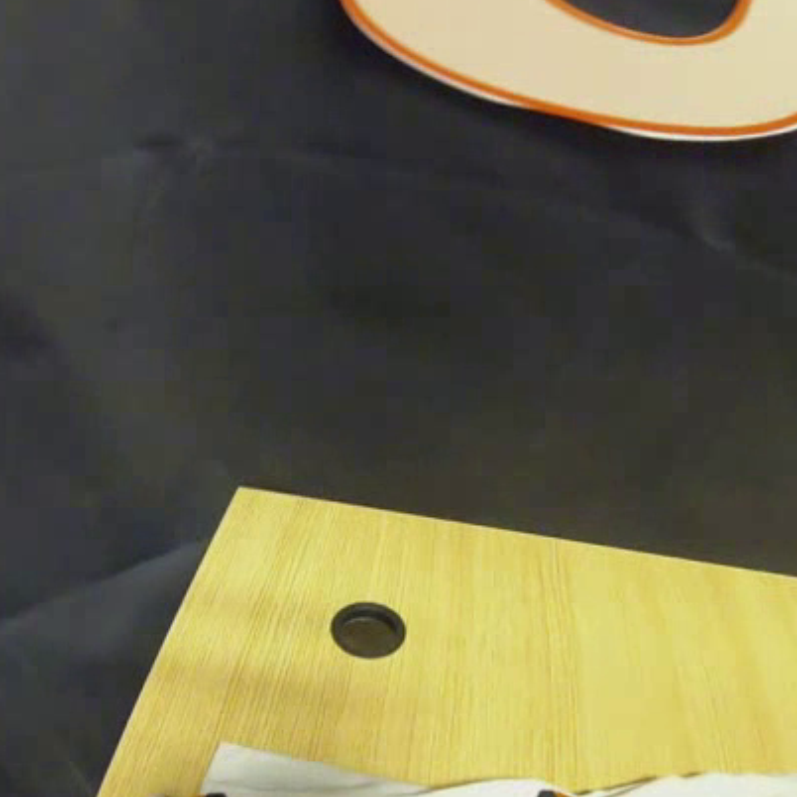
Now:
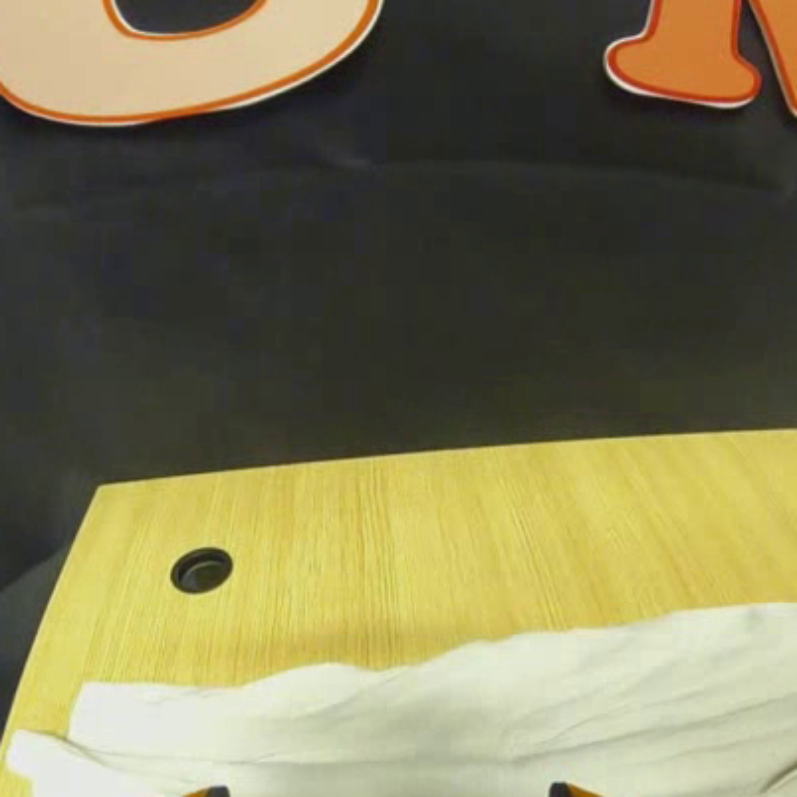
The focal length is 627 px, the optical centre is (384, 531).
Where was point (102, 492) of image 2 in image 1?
[242, 496]
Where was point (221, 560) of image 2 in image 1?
[390, 622]
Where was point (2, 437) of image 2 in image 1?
[163, 413]
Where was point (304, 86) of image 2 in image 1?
[718, 144]
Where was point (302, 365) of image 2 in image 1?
[551, 432]
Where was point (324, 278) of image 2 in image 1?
[628, 351]
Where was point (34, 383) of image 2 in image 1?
[232, 364]
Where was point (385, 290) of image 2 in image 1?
[678, 382]
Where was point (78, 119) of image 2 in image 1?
[434, 70]
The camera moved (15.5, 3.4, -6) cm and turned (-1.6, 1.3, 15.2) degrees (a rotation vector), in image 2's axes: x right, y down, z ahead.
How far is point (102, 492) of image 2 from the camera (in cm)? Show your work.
Match in image 1: (242, 496)
Lens distortion: too large to triangulate
Estimated depth ≈ 62.4 cm
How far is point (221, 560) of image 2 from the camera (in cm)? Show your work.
Match in image 1: (390, 622)
Lens distortion: too large to triangulate
Estimated depth ≈ 53.8 cm
